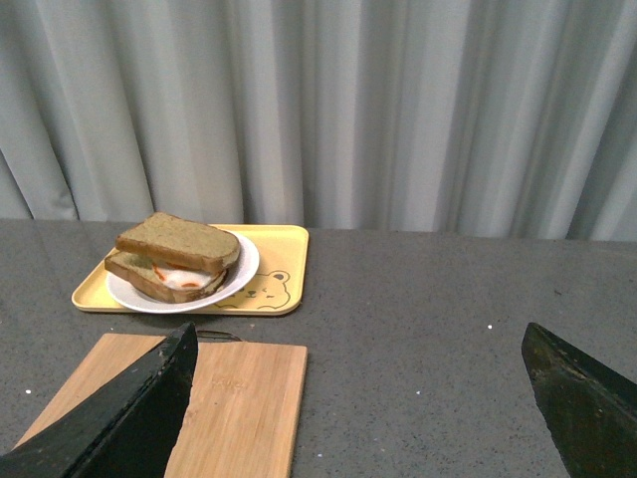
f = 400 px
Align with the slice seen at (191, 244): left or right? Left
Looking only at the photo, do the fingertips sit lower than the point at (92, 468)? No
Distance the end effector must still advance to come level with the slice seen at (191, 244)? Roughly 368 millimetres
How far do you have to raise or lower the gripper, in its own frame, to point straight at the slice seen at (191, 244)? Down 188 millimetres
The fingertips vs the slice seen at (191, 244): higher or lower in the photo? Lower
